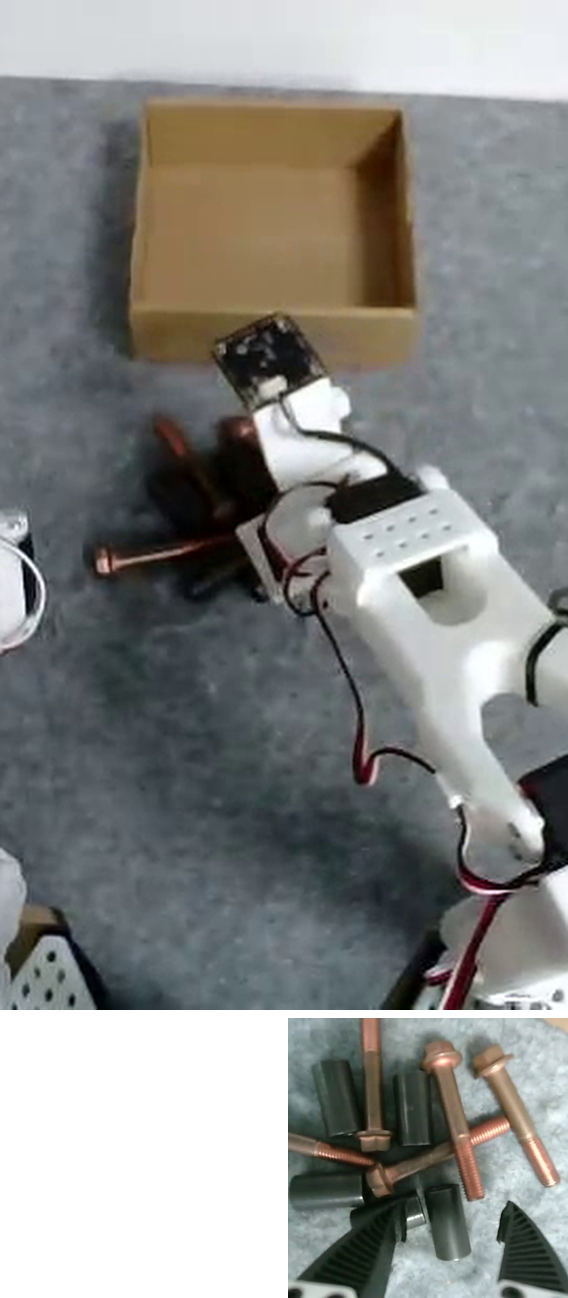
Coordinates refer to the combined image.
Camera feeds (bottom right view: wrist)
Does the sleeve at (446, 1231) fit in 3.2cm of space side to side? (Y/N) Y
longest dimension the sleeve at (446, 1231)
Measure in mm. 36
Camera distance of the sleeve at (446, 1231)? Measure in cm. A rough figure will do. 12
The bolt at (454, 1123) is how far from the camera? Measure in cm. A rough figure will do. 12
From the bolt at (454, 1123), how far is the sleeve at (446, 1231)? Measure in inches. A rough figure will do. 2
